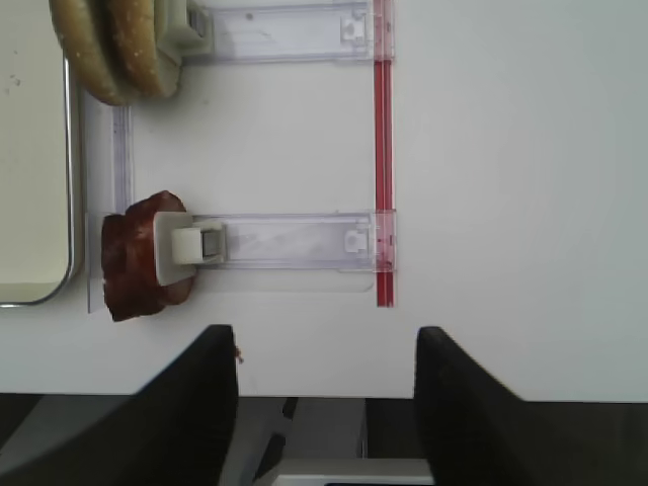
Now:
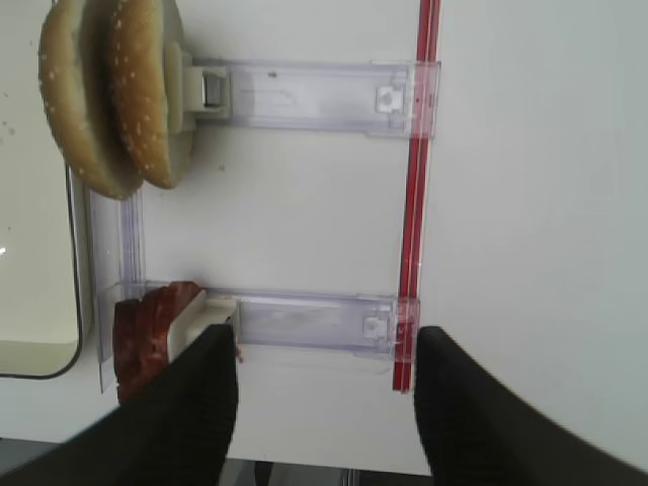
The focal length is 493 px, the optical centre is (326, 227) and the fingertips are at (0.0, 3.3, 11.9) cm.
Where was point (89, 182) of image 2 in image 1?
[83, 70]
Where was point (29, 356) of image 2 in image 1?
[20, 289]
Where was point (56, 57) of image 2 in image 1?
out of view
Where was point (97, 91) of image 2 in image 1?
out of view
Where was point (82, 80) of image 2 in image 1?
out of view
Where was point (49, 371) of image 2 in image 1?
[38, 296]
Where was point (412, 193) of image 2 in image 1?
[380, 112]
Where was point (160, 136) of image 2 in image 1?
[147, 17]
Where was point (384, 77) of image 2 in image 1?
[347, 10]
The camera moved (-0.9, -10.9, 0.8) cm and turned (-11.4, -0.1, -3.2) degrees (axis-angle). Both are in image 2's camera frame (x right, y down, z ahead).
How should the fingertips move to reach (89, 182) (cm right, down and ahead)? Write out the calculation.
In image 1: (83, 70)
Lens distortion: small
Corrected for the turn = (83, 70) rotated by (11.4, 0.1, 3.2) degrees = (74, -62)
Parallax in y = -62 − 182 = -244 px
Pixels from centre = -62 − 227 = -289 px
Depth = (focal length × move down − pixels from centre × move ahead) / parallax = (493 × (-10.9) − (-289) × 0.8) / (-244) = (-5373.7 − (-231.2)) / (-244) = -5142.5 / (-244) = 21.1 cm
Right of the camera = (x − centre x) × depth / focal length = (89 − 326) × 21.1 / 493 = -10.1 cm
Down from the camera = (y − centre y) × depth / focal length = (182 − 227) × 21.1 / 493 = -1.9 cm
From the fingertips = (right, down, depth) − fingertips = (-10.1, -1.9, 21.1) − (0.0, 3.3, 11.9) = (-10.1, -5.2, 9.2) cm
Is that point where the fingertips would close? no
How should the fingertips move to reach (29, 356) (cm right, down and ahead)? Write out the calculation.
In image 1: (20, 289)
Lens distortion: small
Corrected for the turn = (20, 289) rotated by (11.4, 0.1, 3.2) degrees = (21, 173)
Parallax in y = 173 − 356 = -183 px
Pixels from centre = 173 − 227 = -54 px
Depth = (focal length × move down − pixels from centre × move ahead) / parallax = (493 × (-10.9) − (-54) × 0.8) / (-183) = (-5373.7 − (-43.2)) / (-183) = -5330.5 / (-183) = 29.1 cm
Right of the camera ≈ -17.3 cm
Down from the camera ≈ 7.5 cm
From the fingertips = (right, down, depth) − fingertips = (-17.3, 7.5, 29.1) − (0.0, 3.3, 11.9) = (-17.3, 4.2, 17.2) cm
Is that point where the fingertips would close? no
